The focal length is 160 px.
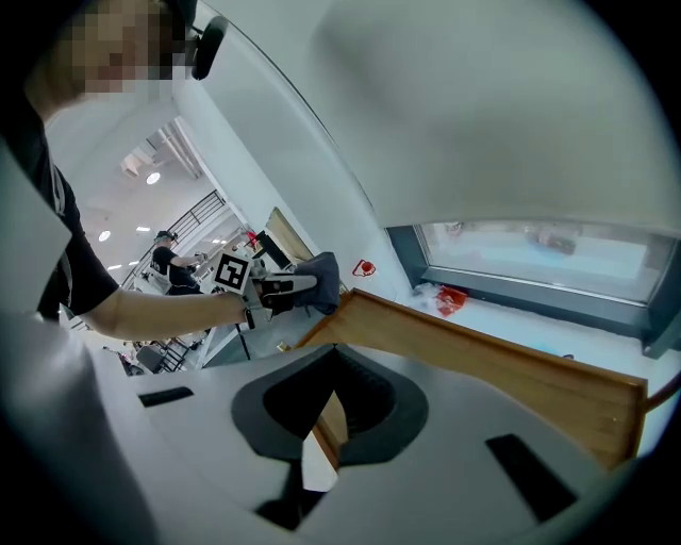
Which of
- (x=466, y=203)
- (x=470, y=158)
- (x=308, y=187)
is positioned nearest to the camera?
(x=470, y=158)

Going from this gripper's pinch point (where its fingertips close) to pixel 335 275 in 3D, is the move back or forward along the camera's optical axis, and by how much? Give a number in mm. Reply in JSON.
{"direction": "forward", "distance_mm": 249}

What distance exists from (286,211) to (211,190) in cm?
753.4

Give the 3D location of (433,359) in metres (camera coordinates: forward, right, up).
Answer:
(0.230, 0.161, -0.156)

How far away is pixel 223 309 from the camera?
0.255 meters

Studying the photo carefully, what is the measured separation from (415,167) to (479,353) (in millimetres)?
381

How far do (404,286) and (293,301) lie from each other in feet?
1.735

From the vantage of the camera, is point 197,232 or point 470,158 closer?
point 470,158

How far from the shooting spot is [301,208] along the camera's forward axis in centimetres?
43.5

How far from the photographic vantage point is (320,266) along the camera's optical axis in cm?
34.0

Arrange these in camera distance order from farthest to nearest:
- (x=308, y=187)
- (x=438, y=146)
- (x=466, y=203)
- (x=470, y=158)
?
1. (x=308, y=187)
2. (x=466, y=203)
3. (x=438, y=146)
4. (x=470, y=158)

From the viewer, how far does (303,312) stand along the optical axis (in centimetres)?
48.5

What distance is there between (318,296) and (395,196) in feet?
1.079

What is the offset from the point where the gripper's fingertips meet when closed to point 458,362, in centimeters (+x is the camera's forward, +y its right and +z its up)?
(9.5, 19.8, -9.9)

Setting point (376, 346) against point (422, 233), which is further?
point (422, 233)

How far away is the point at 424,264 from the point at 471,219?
43.8 centimetres

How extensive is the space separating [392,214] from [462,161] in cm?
25.1

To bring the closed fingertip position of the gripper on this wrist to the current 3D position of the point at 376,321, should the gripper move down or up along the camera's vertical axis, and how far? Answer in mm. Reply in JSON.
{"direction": "down", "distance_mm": 76}

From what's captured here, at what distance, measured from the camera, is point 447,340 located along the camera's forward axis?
0.241 meters

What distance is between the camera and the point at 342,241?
50.9 centimetres

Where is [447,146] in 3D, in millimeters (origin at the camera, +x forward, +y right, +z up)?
(222, 200, 225)

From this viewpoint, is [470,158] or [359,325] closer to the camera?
[470,158]

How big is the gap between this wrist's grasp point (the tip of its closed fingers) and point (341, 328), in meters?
0.323

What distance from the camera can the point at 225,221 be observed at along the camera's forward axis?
5735 millimetres

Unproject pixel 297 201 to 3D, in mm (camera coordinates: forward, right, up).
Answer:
(426, -117, 186)

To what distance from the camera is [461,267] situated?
591 mm

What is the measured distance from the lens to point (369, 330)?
35.7cm
